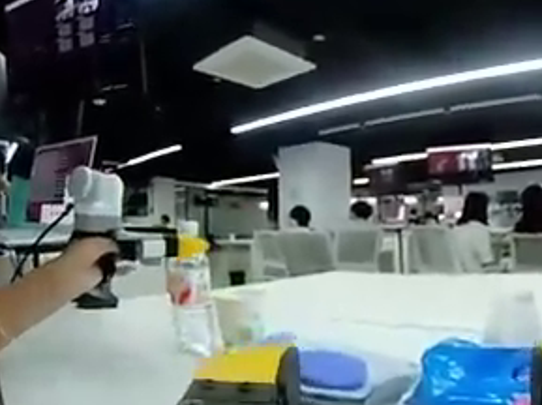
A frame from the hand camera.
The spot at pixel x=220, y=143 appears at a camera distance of 5.68 m.
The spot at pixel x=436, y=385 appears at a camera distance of 0.27 m.
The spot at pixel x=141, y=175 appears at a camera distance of 5.90 m.
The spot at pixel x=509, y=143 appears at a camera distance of 4.35 m.
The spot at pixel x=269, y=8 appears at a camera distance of 3.36 m.
